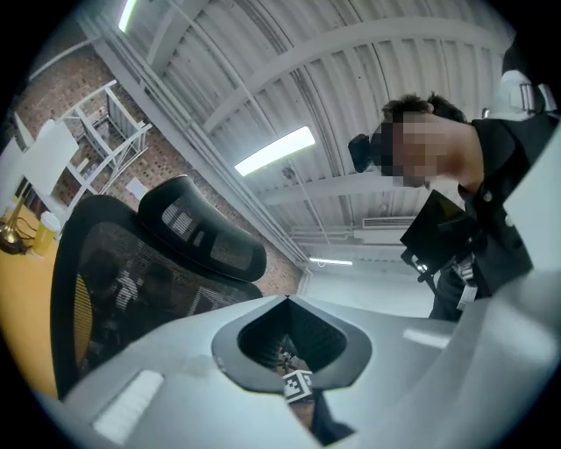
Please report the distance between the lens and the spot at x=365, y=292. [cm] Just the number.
318.1

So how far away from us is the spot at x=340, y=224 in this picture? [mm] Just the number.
2819

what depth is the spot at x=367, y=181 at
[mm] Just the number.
1621

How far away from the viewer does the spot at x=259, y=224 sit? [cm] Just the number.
312.0

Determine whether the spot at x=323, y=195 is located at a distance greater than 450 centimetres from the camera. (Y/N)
N

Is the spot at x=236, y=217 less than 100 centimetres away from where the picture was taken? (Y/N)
N

